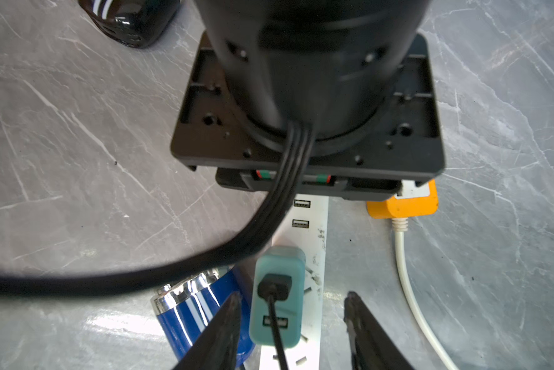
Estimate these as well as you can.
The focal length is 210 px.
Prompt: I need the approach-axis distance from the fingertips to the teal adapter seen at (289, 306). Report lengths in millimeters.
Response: 11 millimeters

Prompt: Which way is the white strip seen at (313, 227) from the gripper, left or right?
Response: Right

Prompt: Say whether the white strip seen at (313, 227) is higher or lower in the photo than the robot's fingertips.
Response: Higher

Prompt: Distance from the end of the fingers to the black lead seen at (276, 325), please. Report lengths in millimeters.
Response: 12 millimeters

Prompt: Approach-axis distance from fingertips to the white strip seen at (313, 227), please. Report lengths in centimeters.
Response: 7 centimeters

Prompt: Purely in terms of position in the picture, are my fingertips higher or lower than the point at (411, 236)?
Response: Lower

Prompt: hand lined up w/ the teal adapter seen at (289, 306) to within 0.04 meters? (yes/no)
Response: Yes

